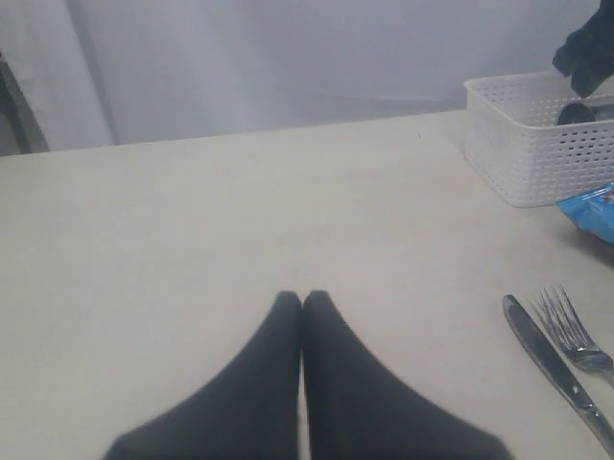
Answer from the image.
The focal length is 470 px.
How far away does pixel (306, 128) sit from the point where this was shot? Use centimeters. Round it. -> 69 centimeters
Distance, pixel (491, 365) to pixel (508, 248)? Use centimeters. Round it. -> 13 centimeters
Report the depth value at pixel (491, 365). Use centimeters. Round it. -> 32 centimeters
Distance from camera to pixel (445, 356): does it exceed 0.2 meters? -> yes
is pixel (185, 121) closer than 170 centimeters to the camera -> yes
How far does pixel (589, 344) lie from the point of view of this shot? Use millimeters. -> 324 millimeters
